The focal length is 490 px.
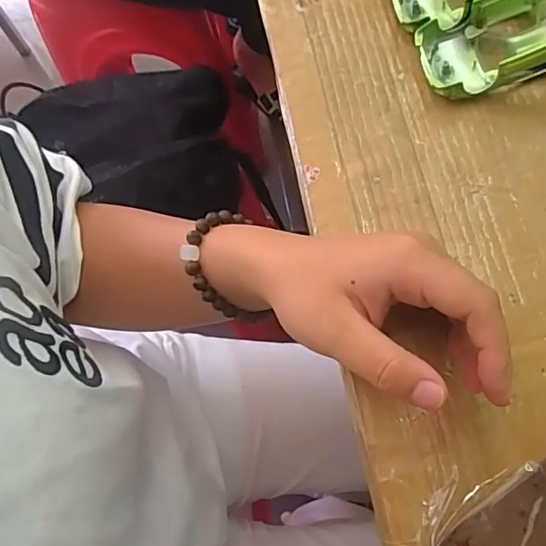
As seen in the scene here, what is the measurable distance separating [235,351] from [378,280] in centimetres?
31.5

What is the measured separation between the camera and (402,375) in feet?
0.61

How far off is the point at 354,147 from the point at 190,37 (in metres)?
0.73

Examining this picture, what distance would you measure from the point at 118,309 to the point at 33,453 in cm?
15.4

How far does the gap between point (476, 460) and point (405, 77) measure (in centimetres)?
24.6

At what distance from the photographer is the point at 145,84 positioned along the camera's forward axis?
703mm

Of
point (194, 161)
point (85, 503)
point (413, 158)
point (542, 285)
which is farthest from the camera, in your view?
point (194, 161)

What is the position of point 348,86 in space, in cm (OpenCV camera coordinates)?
(5.2, -11.6, 33.0)

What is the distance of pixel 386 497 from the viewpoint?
22.3cm

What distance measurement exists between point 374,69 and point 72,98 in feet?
1.57

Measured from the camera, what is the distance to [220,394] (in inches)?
17.74

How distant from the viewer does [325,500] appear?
2.280ft

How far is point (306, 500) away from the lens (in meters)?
0.71

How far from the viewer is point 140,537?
271 mm

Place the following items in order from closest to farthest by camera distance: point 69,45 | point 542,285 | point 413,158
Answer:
point 542,285, point 413,158, point 69,45

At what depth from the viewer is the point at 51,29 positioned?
38.60 inches

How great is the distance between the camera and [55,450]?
8.39 inches

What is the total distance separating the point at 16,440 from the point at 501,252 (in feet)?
0.82

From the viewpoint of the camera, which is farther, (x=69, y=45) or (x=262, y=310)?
(x=69, y=45)

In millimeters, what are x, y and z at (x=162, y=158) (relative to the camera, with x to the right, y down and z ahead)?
(-125, -131, 656)

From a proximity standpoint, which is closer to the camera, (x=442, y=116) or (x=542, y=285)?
(x=542, y=285)

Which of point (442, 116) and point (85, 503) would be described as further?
point (442, 116)

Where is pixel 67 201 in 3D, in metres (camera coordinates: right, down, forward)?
(-0.126, -0.041, 0.355)
